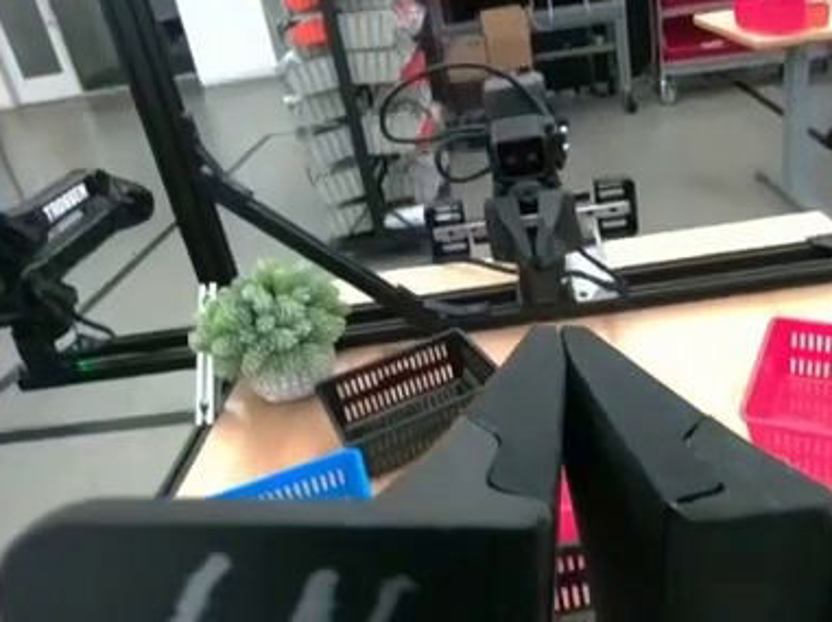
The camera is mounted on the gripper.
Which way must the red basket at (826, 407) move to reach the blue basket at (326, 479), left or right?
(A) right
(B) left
B
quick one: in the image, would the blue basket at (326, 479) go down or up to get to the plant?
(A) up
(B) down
A
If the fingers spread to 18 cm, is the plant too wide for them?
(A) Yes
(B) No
B
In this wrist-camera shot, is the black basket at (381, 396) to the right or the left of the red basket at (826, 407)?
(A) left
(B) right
A
